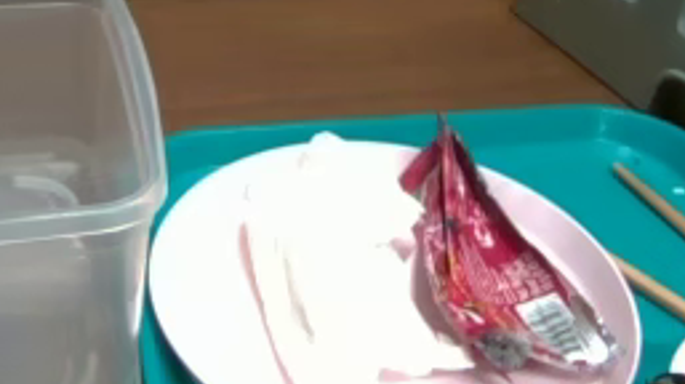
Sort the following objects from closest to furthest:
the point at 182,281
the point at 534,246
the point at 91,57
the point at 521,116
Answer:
the point at 182,281
the point at 91,57
the point at 534,246
the point at 521,116

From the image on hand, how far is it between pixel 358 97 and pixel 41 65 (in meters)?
0.201

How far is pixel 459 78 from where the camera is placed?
1.797 ft

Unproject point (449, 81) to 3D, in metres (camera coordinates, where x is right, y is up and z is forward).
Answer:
(0.064, 0.069, 0.543)

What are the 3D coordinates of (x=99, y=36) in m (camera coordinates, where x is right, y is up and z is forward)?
(-0.100, 0.064, 0.342)

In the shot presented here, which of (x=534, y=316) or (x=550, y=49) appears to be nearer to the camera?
(x=534, y=316)

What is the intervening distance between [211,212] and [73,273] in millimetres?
135

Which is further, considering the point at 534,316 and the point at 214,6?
the point at 214,6

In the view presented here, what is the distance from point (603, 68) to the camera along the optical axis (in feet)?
1.845

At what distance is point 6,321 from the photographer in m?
0.241

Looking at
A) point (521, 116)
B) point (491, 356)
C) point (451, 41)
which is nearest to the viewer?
point (491, 356)

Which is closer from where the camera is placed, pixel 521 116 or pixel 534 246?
pixel 534 246

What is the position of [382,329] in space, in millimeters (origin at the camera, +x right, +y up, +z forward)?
(13, -48, 320)

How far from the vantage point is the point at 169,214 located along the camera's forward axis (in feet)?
1.171

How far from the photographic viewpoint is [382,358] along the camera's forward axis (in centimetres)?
31.3

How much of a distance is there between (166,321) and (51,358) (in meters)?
0.061

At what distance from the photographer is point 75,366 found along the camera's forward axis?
0.263 meters

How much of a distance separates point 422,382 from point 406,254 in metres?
0.053

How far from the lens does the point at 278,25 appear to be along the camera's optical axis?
58.4 cm

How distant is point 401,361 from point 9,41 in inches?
8.40

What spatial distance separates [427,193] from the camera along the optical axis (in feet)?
1.262

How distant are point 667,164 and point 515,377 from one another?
0.201m

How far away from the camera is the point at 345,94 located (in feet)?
1.691
